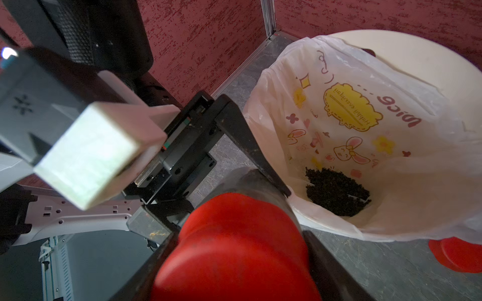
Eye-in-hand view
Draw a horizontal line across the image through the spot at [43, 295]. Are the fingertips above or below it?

Above

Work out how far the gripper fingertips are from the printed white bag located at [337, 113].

approx 317mm

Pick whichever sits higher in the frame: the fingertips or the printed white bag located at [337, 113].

The printed white bag located at [337, 113]

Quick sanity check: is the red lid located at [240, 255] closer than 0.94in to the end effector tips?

No

